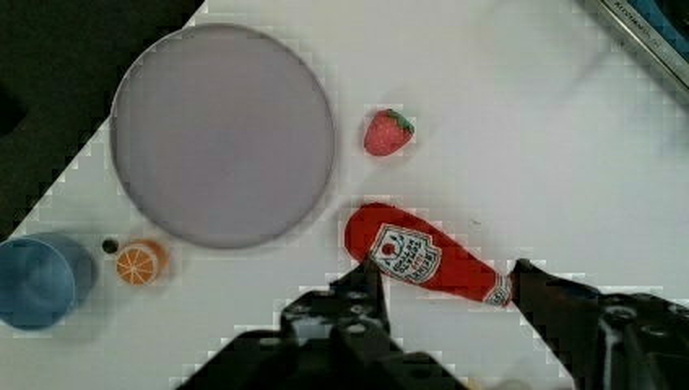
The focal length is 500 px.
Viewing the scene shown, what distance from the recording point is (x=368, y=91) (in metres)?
0.576

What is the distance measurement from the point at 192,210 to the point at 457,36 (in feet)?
1.192

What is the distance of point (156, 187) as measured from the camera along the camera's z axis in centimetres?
55.6

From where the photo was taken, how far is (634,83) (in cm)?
59.5

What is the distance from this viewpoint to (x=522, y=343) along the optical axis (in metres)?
0.581

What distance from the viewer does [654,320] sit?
4.62 inches

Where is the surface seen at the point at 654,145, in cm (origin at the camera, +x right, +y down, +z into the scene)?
(35.7, -5.2, 59.4)

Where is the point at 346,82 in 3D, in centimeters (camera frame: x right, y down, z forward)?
(-0.6, -12.3, 57.5)

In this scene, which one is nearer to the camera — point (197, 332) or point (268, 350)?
point (268, 350)

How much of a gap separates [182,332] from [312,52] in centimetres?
34.8

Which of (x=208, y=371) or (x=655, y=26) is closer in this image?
(x=208, y=371)

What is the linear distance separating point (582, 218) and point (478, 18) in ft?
0.864

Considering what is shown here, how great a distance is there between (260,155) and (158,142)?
0.365 ft

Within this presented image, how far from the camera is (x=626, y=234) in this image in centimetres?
59.1

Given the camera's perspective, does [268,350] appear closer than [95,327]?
Yes

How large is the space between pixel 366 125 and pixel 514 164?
0.178m

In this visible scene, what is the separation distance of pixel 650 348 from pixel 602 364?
0.022 metres

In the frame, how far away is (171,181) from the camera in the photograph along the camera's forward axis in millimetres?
561

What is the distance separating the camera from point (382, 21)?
1.888 feet

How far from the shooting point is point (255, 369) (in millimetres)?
94

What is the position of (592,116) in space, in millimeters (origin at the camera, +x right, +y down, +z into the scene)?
(282, -86, 591)
